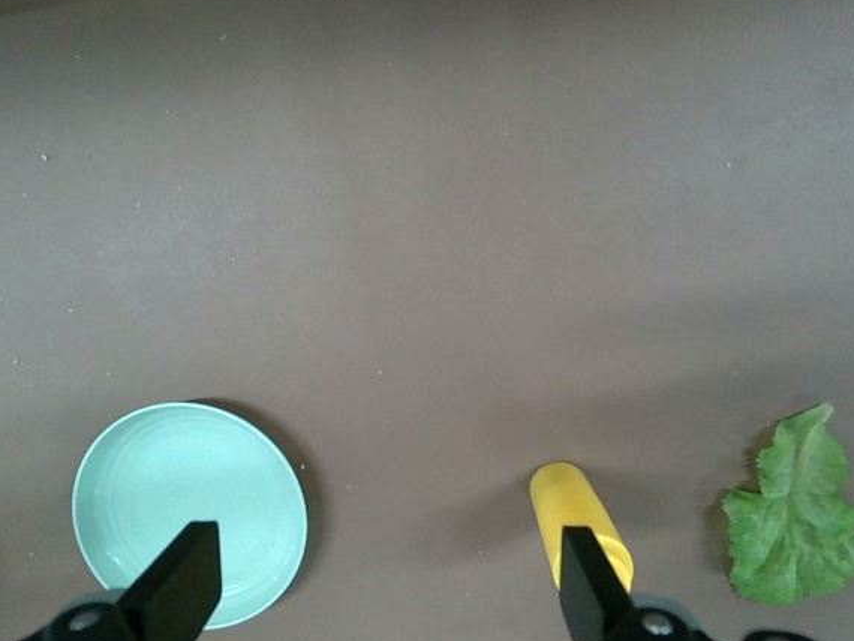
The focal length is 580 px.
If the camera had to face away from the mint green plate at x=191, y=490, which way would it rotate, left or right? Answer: right
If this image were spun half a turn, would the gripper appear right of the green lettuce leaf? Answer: yes
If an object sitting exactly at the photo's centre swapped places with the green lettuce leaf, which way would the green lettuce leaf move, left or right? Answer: left
